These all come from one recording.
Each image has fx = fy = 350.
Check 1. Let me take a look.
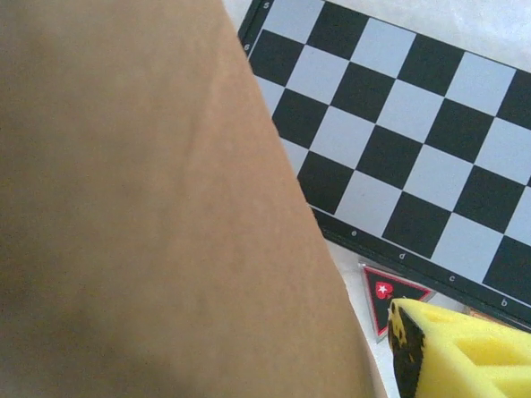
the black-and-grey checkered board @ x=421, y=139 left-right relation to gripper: right
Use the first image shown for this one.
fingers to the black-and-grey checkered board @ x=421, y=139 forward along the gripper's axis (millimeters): 191
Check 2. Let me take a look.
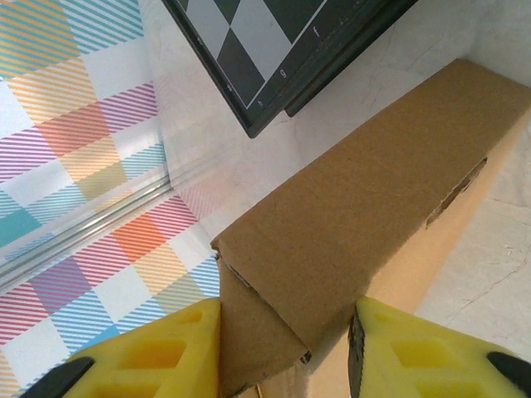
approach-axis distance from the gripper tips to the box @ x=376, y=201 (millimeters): 24
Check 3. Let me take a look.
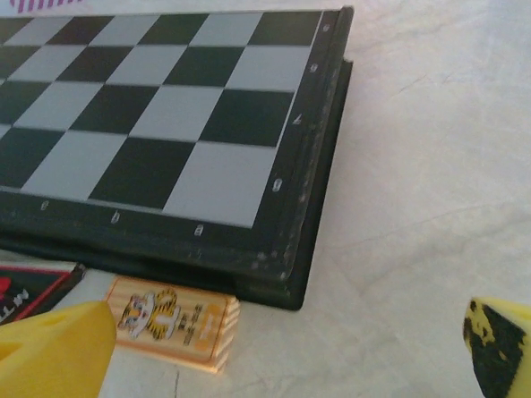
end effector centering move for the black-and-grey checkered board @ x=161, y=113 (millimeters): left by 66; up by 25
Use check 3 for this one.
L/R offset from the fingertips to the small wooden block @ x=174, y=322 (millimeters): left by 46
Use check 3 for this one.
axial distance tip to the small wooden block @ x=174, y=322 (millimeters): 37
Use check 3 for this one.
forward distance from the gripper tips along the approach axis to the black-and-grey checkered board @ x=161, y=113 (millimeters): 116
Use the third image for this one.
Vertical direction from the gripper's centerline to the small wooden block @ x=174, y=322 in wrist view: down
